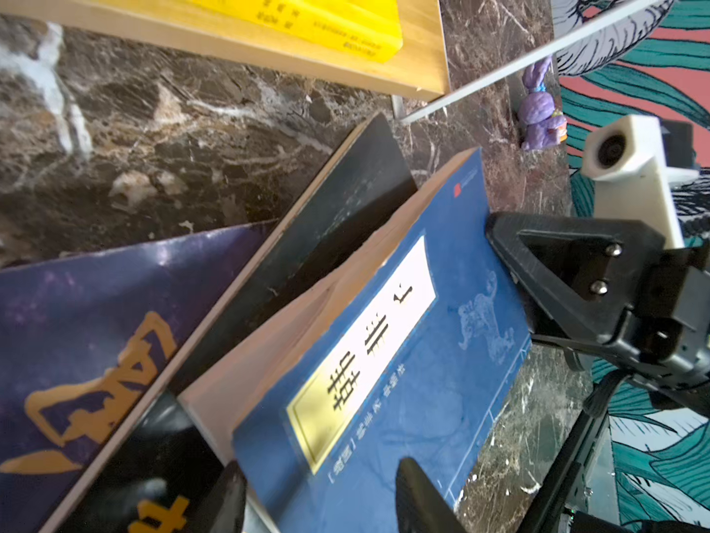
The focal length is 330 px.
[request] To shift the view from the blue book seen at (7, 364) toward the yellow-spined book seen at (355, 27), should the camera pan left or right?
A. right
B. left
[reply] A
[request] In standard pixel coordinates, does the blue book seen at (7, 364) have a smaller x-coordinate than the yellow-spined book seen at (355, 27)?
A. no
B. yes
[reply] B
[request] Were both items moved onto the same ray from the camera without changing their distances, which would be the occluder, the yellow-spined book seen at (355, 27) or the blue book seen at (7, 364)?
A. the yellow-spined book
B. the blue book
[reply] B
